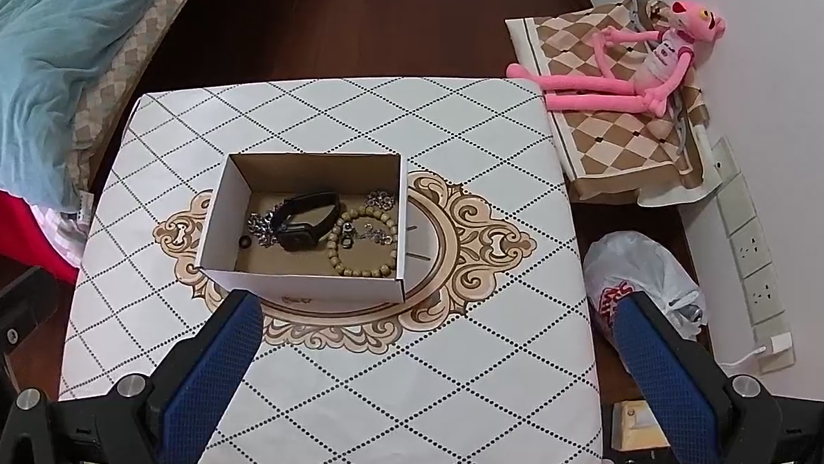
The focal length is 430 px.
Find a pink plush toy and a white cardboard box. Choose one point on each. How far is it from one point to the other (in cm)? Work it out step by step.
Pink plush toy: pixel (656, 78), depth ≈ 73.9 cm
White cardboard box: pixel (253, 181), depth ≈ 42.1 cm
Gap in the image plane ≈ 65.0 cm
Depth gap = 73.9 − 42.1 = 31.8 cm
Distance = √(gap in the image plane² + depth gap²) = √(65.0² + 31.8²) = 72.4 cm
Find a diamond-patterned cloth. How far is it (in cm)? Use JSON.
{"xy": [423, 451], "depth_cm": 30.8}
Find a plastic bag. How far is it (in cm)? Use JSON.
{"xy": [622, 263], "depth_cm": 75.3}
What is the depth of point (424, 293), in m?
0.389
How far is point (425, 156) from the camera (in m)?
0.473
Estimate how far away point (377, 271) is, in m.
0.390
